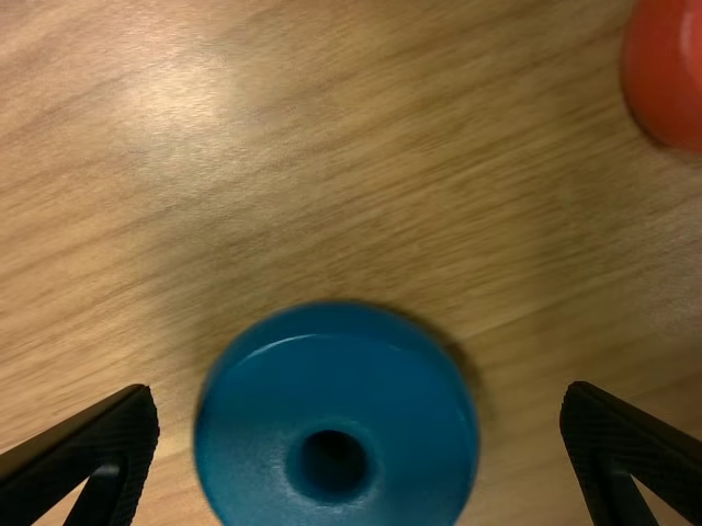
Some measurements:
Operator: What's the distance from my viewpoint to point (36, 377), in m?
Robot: 0.115m
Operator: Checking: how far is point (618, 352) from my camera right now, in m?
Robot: 0.106m
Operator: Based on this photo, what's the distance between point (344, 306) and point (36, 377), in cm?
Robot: 8.8cm
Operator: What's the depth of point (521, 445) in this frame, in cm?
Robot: 11.2cm
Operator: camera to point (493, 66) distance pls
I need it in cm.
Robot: 9.4cm
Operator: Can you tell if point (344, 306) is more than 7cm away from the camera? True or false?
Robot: true
